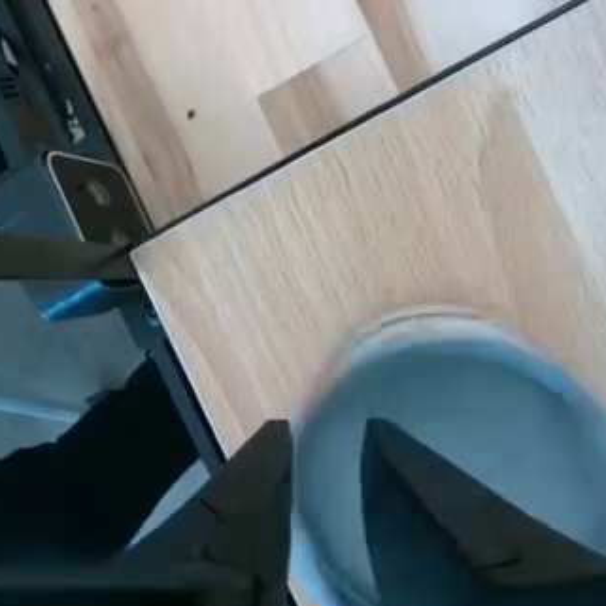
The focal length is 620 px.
Measured from the fingertips, the can at column 508, row 471 is 6.0 cm away.
